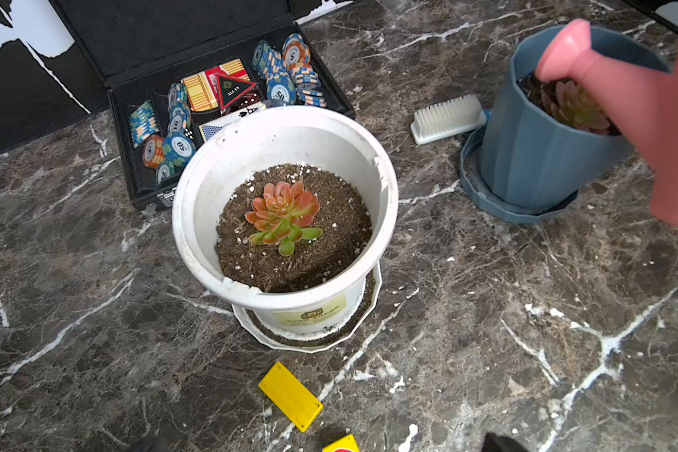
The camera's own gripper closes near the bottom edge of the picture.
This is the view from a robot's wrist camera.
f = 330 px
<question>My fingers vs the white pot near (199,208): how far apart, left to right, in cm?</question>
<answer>Left by 9.7cm</answer>
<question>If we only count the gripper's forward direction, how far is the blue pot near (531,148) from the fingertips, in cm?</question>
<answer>About 24.6cm</answer>
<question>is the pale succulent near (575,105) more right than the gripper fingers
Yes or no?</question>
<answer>Yes</answer>
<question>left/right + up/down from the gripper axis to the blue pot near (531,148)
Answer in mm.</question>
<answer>Right by 189mm and up by 43mm</answer>
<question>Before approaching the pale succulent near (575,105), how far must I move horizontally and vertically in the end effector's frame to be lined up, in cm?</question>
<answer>Right by 23.4cm and up by 7.5cm</answer>
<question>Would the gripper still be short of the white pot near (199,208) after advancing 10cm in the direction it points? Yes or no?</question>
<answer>Yes</answer>
